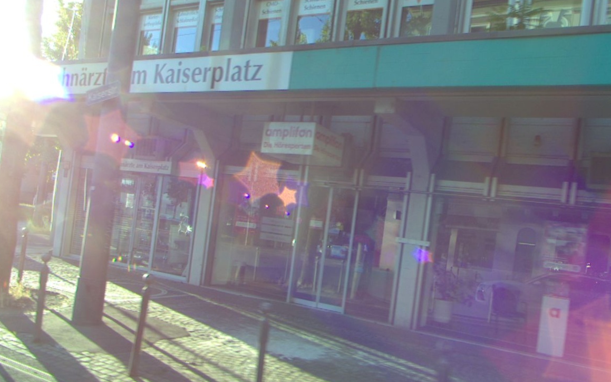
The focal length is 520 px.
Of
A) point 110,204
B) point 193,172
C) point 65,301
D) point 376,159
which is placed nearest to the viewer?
point 110,204

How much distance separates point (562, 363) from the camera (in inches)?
287

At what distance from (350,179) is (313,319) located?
258 centimetres

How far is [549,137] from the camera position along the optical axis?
27.7 ft

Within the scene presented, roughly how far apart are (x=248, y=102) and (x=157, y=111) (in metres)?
2.09

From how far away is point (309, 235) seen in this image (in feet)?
48.1

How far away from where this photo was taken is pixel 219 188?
437 inches

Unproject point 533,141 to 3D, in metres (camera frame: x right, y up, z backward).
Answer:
(3.80, 0.79, -8.57)

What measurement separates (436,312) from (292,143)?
3.96 meters

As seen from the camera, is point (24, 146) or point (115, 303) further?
point (115, 303)

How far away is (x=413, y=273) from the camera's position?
8661mm

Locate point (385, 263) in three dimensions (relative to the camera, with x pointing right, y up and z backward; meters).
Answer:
(1.50, -1.31, -9.60)

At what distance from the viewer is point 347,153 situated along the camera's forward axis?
373 inches

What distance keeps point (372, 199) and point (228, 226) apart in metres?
5.10

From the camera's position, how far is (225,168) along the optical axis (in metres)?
11.2

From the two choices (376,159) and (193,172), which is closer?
(376,159)

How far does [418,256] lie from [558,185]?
95.2 inches

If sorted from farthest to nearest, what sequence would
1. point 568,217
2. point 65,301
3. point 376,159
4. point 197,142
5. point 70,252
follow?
point 70,252 → point 568,217 → point 197,142 → point 376,159 → point 65,301

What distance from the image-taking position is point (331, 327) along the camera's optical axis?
26.9ft

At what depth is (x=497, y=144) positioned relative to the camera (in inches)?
342

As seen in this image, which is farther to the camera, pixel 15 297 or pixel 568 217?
pixel 568 217

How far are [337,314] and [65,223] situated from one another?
7903 millimetres

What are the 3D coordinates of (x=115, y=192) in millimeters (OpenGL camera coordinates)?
(-2412, -26, -6770)
